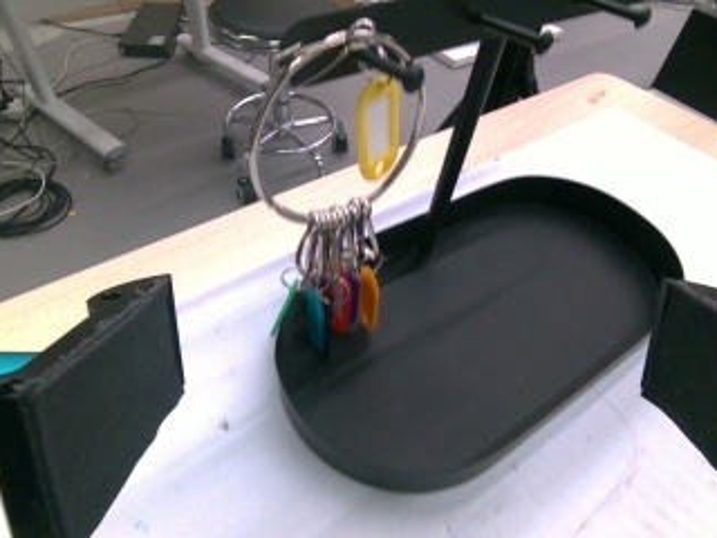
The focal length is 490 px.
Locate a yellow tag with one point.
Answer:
(377, 124)

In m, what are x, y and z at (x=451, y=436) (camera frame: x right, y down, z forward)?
(0.052, 0.093, 0.269)

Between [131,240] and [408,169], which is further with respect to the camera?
[131,240]

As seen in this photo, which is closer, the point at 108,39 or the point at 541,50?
the point at 541,50

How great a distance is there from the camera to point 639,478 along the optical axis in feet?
0.851

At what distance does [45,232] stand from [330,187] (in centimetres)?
110.9

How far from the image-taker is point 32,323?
12.38 inches

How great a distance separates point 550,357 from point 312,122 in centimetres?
131.3

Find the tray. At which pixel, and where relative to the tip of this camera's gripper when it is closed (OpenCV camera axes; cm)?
(516, 326), offset (9.4, 3.0, 20.9)

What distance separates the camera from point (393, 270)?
13.60 inches

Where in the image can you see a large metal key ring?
(258,146)

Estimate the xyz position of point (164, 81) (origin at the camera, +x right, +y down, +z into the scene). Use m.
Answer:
(-0.706, -0.682, 1.772)

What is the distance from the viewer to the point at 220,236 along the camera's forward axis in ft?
1.263

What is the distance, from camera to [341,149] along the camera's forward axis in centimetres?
150.2

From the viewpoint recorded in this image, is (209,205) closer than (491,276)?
No

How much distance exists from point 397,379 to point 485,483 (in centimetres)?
7.3

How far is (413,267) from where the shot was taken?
0.349m

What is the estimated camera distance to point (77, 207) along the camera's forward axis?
1304 millimetres

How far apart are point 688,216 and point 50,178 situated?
1511 mm

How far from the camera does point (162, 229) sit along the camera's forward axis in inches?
50.02
